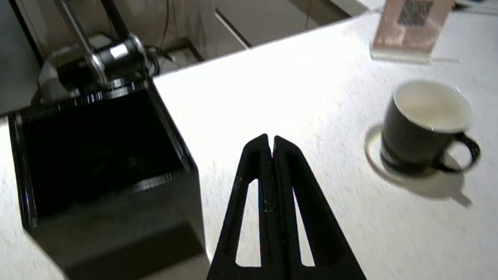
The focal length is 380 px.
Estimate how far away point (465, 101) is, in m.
0.436
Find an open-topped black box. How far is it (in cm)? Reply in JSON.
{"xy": [119, 240], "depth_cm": 33.0}
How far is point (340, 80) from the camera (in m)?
0.598
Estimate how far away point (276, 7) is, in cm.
107.1
